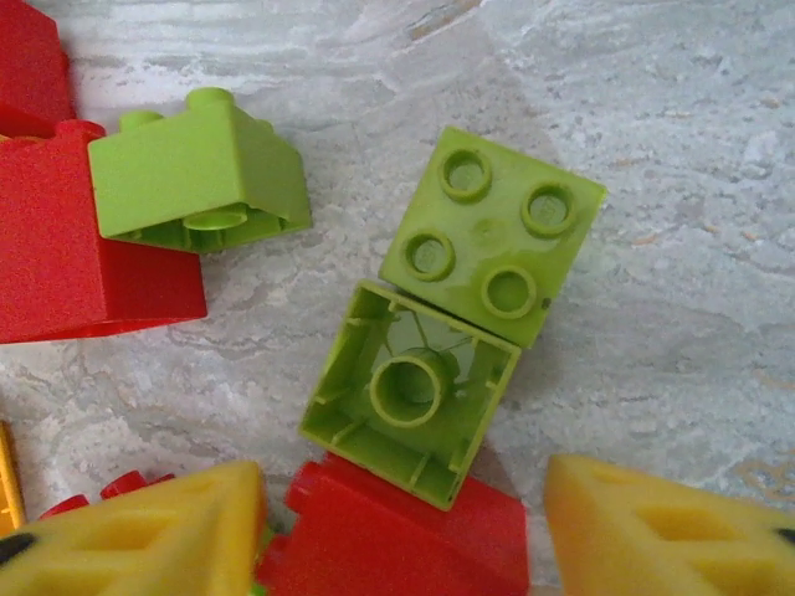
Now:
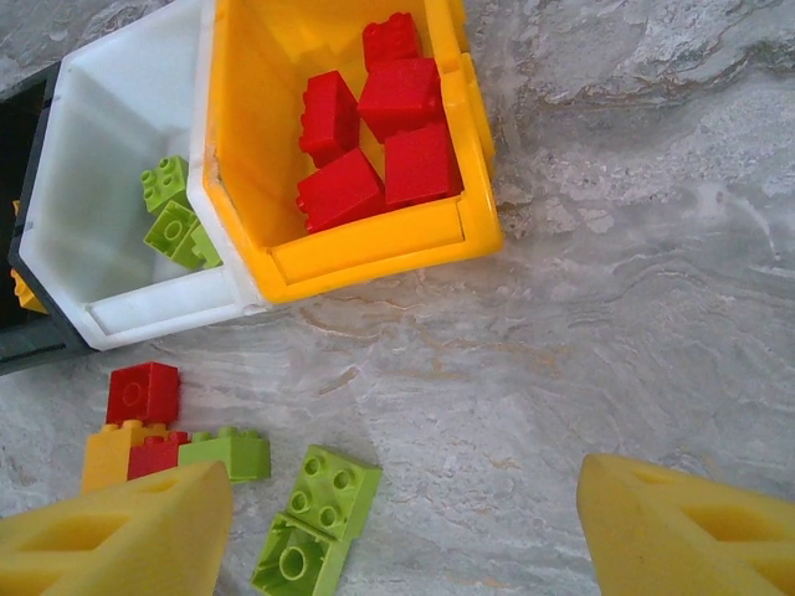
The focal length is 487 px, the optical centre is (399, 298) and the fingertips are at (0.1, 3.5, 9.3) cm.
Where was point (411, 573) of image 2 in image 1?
[672, 381]
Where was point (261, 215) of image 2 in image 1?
out of view
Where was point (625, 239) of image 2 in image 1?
out of view
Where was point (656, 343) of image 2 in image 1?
out of view
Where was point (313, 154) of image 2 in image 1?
out of view
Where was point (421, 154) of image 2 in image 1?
out of view
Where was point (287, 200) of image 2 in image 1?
out of view
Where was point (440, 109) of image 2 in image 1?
out of view
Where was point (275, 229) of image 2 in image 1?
out of view
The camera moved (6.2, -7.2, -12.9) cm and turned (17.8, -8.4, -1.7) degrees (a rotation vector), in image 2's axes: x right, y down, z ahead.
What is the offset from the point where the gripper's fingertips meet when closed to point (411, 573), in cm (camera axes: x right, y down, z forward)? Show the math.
Same point in image 1: (672, 381)
Lens distortion: small
Without the rotation = (672, 381) rotated by (-17.8, 8.4, 1.7) degrees = (812, 583)
Disparity in x = 812 - 411 = 401 px
Pixels from centre = 812 - 399 = 413 px
Depth = (focal length * move right - pixels from centre * move ahead) / disparity = (487 * 6.2 - 413 * (-12.9)) / 401 = (3019.4 - (-5327.7)) / 401 = 8347.1 / 401 = 20.8 cm
Right of the camera: about 0.5 cm
Down from the camera: about 11.9 cm
From the fingertips = (right, down, depth) - fingertips = (0.5, 11.9, 20.8) - (0.1, 3.5, 9.3) = (0.4, 8.4, 11.5) cm
If I closed now, would that point be between the fingertips? no
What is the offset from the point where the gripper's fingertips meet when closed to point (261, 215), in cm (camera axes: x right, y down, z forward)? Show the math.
Same point in image 1: out of view, so can't triangulate
Estimated depth: about 23.7 cm
Right of the camera = (x - centre x) * depth / focal length = (261 - 399) * 23.7 / 487 = -6.7 cm
Down from the camera = (y - centre y) * depth / focal length = (215 - 298) * 23.7 / 487 = -4.0 cm
From the fingertips = (right, down, depth) - fingertips = (-6.7, -4.0, 23.7) - (0.1, 3.5, 9.3) = (-6.8, -7.5, 14.4) cm
If I closed now, would that point be between the fingertips? no
